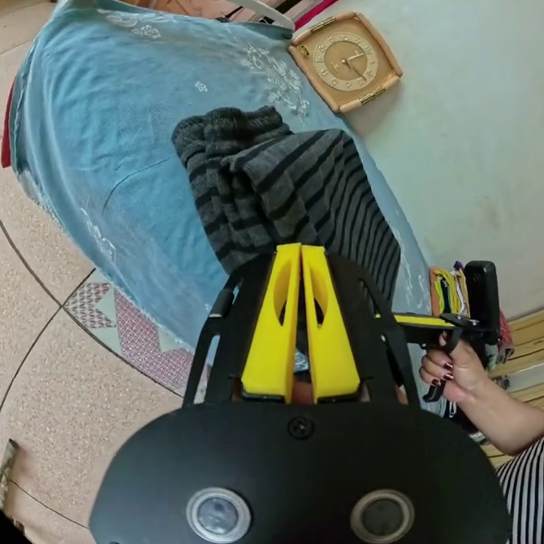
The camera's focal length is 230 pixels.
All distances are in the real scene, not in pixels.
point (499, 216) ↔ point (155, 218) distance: 159.2cm
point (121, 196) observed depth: 21.9cm
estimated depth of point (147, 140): 22.5cm
